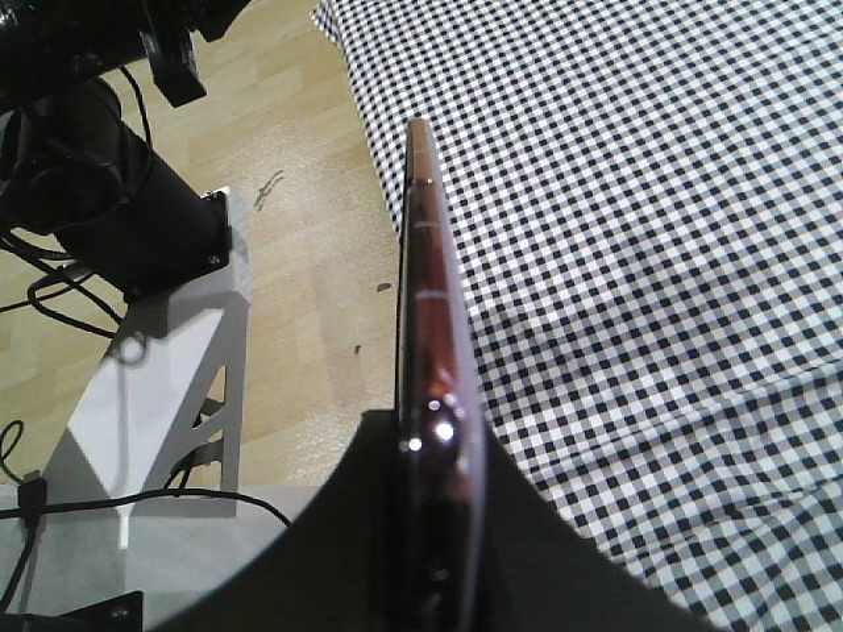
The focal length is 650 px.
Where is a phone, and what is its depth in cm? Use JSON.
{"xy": [424, 263], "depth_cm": 10.7}
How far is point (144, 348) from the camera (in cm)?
51.7
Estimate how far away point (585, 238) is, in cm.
74.5
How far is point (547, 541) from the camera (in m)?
0.075
